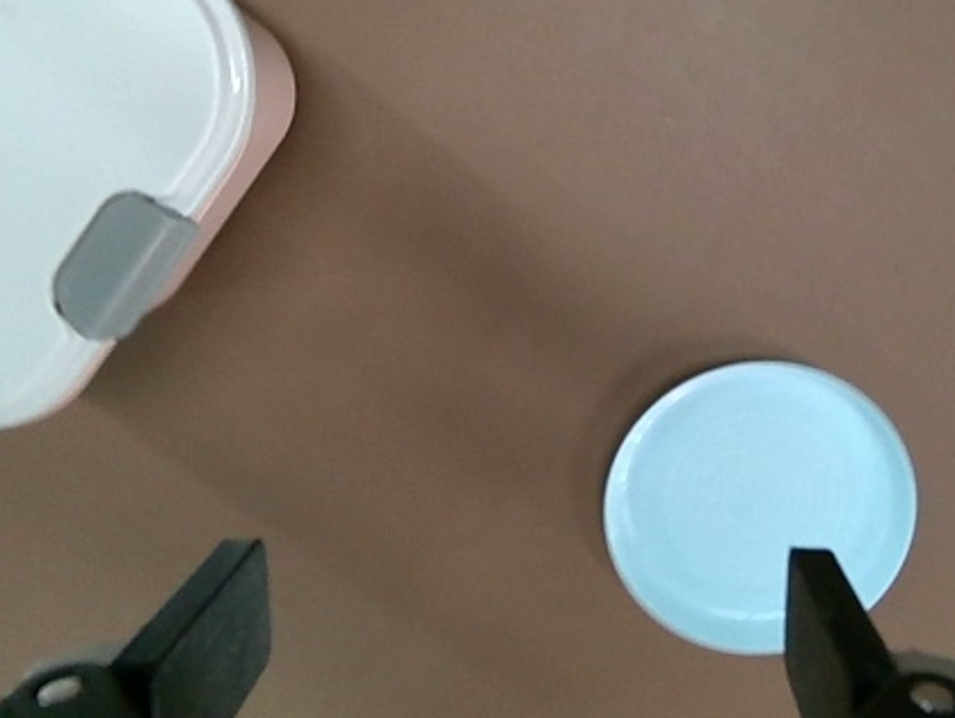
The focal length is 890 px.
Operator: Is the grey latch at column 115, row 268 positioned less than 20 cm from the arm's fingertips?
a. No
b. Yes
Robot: a
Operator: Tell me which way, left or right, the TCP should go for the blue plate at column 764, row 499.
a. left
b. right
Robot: b
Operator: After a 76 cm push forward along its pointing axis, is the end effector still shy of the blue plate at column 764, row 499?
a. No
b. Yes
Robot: a
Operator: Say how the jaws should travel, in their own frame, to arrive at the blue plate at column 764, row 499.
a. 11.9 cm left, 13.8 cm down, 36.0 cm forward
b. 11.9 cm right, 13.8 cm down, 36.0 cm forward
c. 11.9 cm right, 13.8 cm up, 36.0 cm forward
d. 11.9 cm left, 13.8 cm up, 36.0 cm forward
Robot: b
